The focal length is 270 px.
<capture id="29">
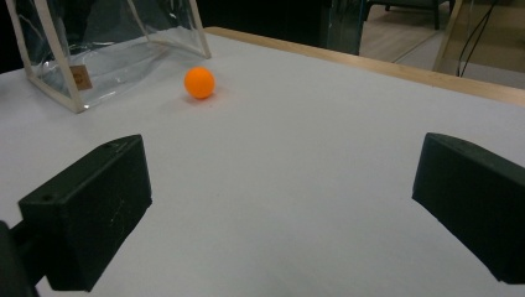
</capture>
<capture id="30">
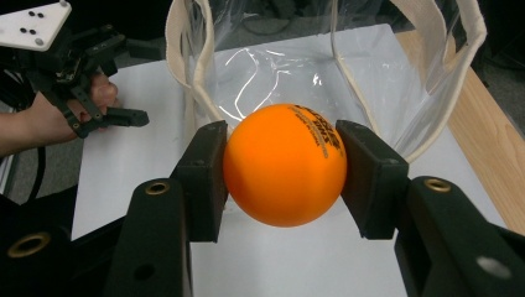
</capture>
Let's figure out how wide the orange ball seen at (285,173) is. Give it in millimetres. Close to 41 mm.
